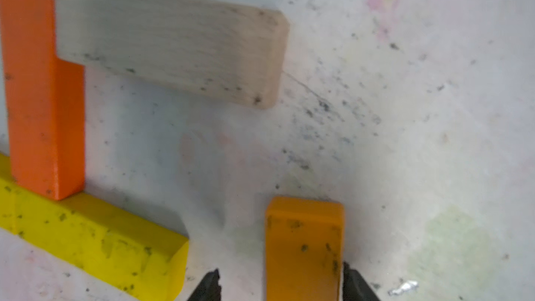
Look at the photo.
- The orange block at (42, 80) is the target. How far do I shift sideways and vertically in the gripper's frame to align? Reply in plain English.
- Shift 0.097 m left and 0.061 m up.
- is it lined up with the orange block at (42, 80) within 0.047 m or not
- No.
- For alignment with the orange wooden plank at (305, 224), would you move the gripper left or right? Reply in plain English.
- Right, as far as I can tell.
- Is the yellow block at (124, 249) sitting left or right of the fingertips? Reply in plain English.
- Going by the photo, left.
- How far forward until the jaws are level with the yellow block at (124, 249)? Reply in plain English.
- Approximately 0.015 m.
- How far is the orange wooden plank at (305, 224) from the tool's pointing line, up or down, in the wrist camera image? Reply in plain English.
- Approximately 0.024 m up.
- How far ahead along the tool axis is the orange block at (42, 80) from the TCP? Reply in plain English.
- 0.039 m from the fingertips.
